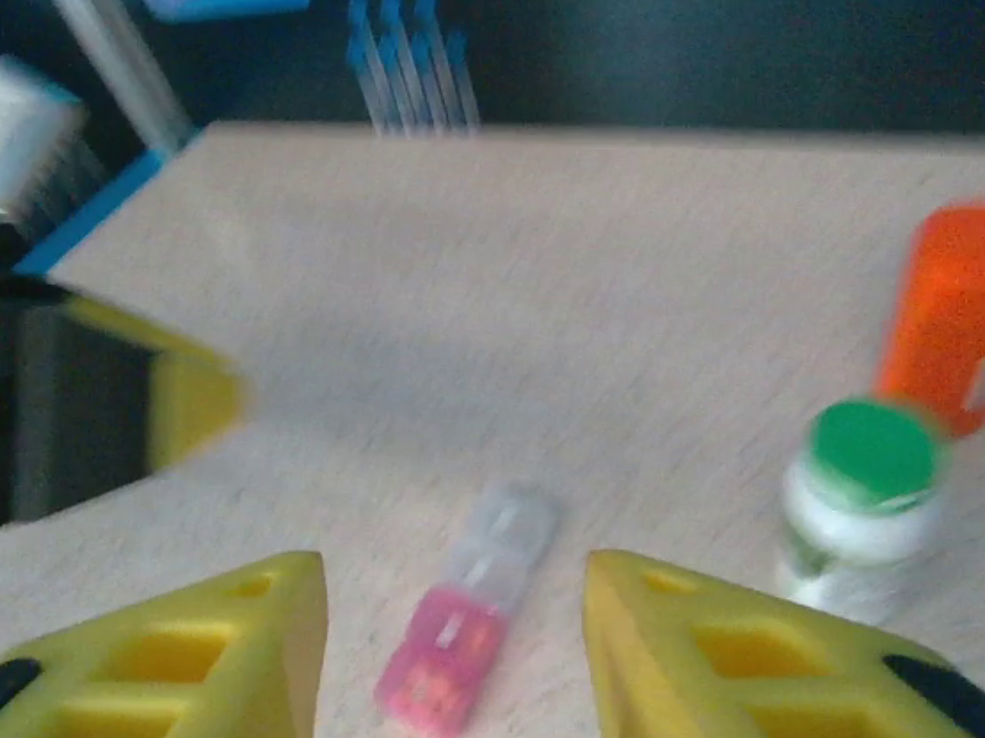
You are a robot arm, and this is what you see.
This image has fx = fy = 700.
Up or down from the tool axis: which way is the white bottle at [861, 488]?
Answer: down
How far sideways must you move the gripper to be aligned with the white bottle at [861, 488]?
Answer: right by 13.7 cm
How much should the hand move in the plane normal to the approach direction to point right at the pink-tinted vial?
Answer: left by 0.8 cm, down by 20.4 cm
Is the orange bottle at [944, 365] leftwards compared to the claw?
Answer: no
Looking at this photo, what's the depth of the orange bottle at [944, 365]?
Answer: 30.8 cm
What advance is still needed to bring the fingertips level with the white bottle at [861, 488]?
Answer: 11.5 cm
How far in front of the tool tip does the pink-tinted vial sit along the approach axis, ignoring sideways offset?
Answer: 13.6 cm
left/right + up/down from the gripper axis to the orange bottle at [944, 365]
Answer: right by 22.2 cm, down by 7.9 cm
